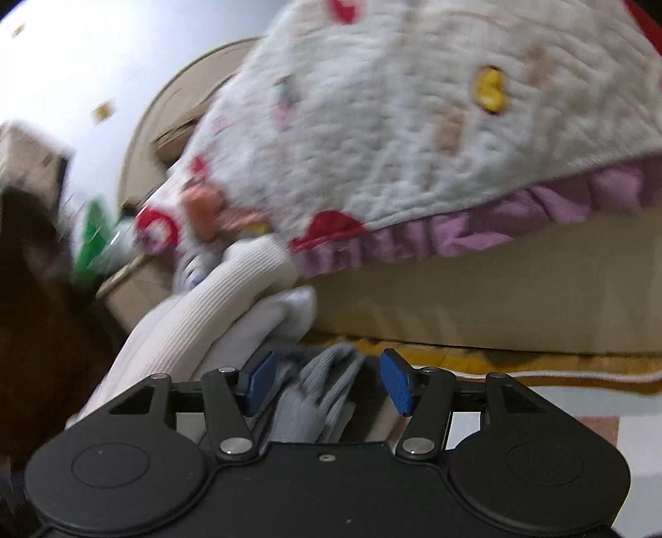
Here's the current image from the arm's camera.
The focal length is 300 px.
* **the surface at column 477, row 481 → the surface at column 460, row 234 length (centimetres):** 28.6
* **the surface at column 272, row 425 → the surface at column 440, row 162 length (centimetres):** 28.8
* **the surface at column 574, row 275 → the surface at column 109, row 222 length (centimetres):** 90.5
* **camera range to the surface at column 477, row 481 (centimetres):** 4.4
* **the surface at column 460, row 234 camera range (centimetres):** 29.1
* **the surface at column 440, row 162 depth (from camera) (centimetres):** 27.0
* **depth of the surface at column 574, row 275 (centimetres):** 23.3
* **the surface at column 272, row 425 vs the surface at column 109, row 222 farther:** surface at column 109, row 222
